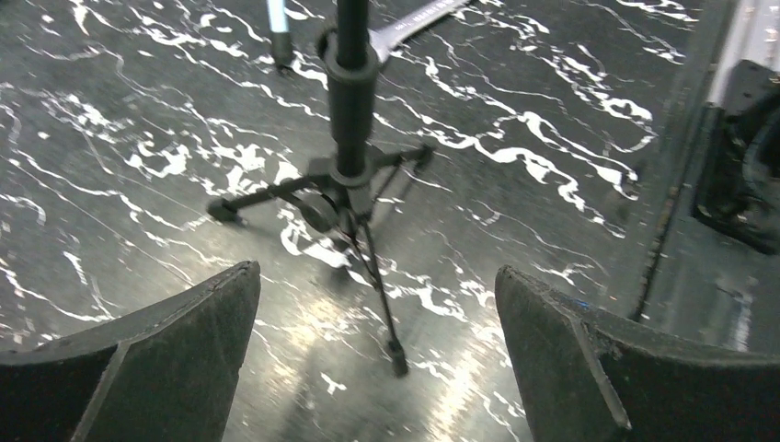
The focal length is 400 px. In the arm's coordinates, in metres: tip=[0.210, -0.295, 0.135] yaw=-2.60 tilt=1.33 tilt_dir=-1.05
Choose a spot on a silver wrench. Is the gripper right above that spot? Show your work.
Silver wrench: pixel (391, 36)
Going straight down, the gripper lands at: (363, 332)
Error right in the image ≈ 0.020 m
Error up in the image ≈ 0.261 m
Image right, in the arm's axes = (cos(yaw), sin(yaw)) = (cos(-2.60), sin(-2.60)) = (-0.857, -0.516)
Image up, in the arm's axes = (-sin(yaw), cos(yaw)) = (0.516, -0.857)
Move = error right × image right + error up × image up = 0.020 × (-0.857, -0.516) + 0.261 × (0.516, -0.857) = (0.118, -0.234) m
New position = tip + move = (0.210, -0.295) + (0.118, -0.234) = (0.328, -0.529) m
Distance to move = √(0.118² + (-0.234)²) = 0.262 m
Lined up (within 0.02 m)? 0.262 ≥ 0.02, so no
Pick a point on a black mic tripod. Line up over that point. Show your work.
Black mic tripod: pixel (334, 207)
Going straight down, the gripper lands at: (363, 332)
Error right in the image ≈ -0.019 m
Error up in the image ≈ 0.045 m
Image right, in the arm's axes = (cos(yaw), sin(yaw)) = (cos(-2.60), sin(-2.60)) = (-0.857, -0.516)
Image up, in the arm's axes = (-sin(yaw), cos(yaw)) = (0.516, -0.857)
Move = error right × image right + error up × image up = -0.019 × (-0.857, -0.516) + 0.045 × (0.516, -0.857) = (0.040, -0.029) m
New position = tip + move = (0.210, -0.295) + (0.040, -0.029) = (0.250, -0.324) m
Distance to move = √(0.040² + (-0.029)²) = 0.049 m
Already lined up (within 0.02 m)? 0.049 ≥ 0.02, so no
